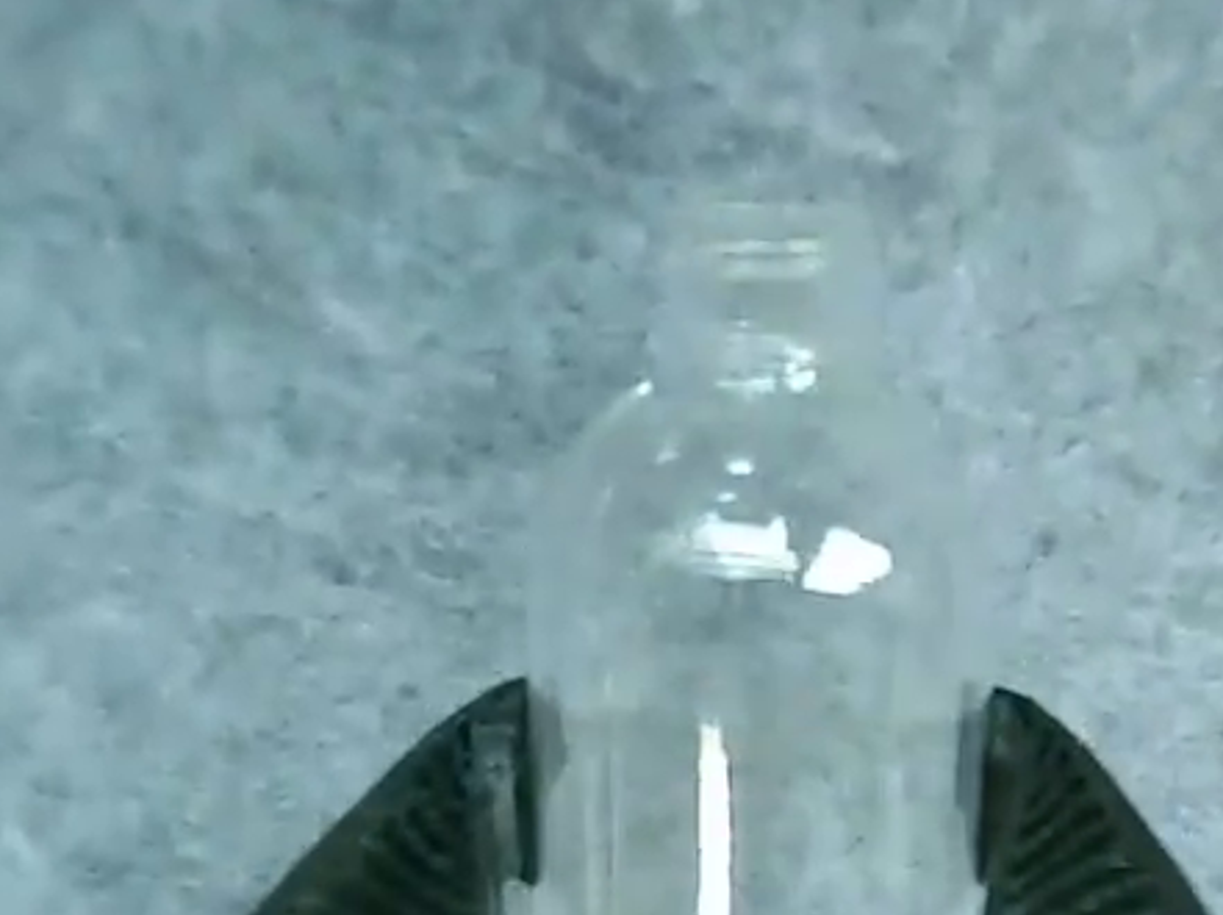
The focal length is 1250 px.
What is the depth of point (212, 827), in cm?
15.1
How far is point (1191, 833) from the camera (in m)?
0.16
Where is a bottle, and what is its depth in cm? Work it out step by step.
Location: (758, 902)
Endpoints: (533, 679), (963, 679)
Span in the image = 963 - 533 = 430 px
Actual span: about 4.8 cm
Depth = focal length * actual span / span in the image = 1250 * 4.8 / 430 = 14.0 cm
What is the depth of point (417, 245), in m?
0.13
